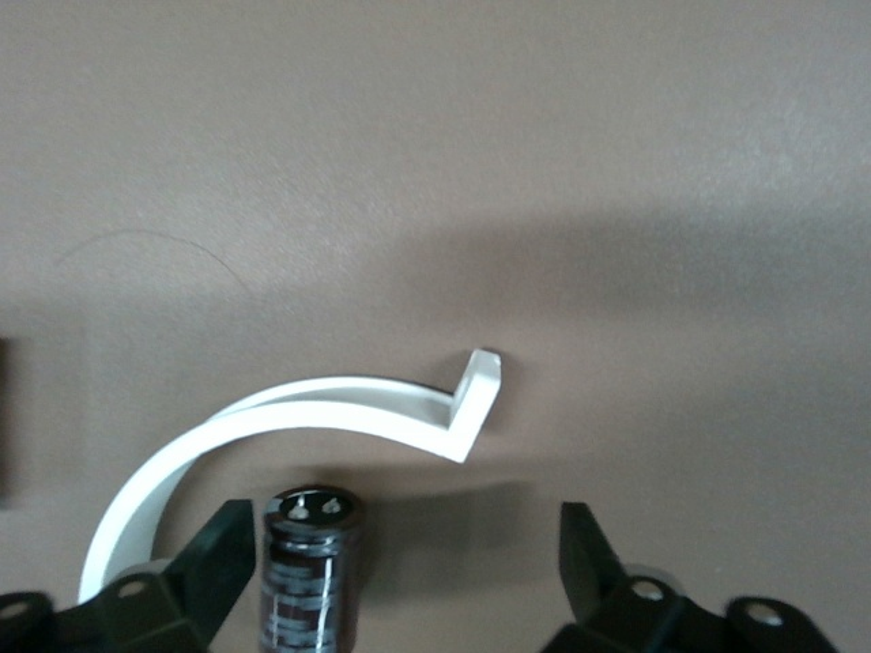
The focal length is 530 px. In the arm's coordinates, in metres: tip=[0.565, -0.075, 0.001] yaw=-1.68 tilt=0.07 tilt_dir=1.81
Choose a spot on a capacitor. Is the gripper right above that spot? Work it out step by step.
Capacitor: at (309, 604)
Spot straight below the gripper: (409, 522)
Offset right in the image ≈ -0.023 m
Offset up in the image ≈ -0.008 m
Image right, in the arm's axes = (cos(yaw), sin(yaw)) = (cos(-1.68), sin(-1.68)) = (-0.109, -0.994)
Image up, in the arm's axes = (-sin(yaw), cos(yaw)) = (0.994, -0.109)
Move = offset right · image right + offset up · image up = -0.023 · (-0.109, -0.994) + (-0.008) · (0.994, -0.109) = (-0.005, 0.024) m
New position = tip + move = (0.565, -0.075) + (-0.005, 0.024) = (0.560, -0.051) m
Length of the move = √((-0.005)² + 0.024²) = 0.025 m
Lined up (within 0.02 m)? 0.025 ≥ 0.02, so no
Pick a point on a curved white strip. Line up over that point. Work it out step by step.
Curved white strip: at (430, 421)
Spot straight below the gripper: (409, 522)
Offset right in the image ≈ 0.010 m
Offset up in the image ≈ 0.040 m
Image right, in the arm's axes = (cos(yaw), sin(yaw)) = (cos(-1.68), sin(-1.68)) = (-0.109, -0.994)
Image up, in the arm's axes = (-sin(yaw), cos(yaw)) = (0.994, -0.109)
Move = offset right · image right + offset up · image up = 0.010 · (-0.109, -0.994) + 0.040 · (0.994, -0.109) = (0.039, -0.014) m
New position = tip + move = (0.565, -0.075) + (0.039, -0.014) = (0.604, -0.089) m
Length of the move = √(0.039² + (-0.014)²) = 0.041 m
Lined up already (within 0.02 m)? 0.041 ≥ 0.02, so no
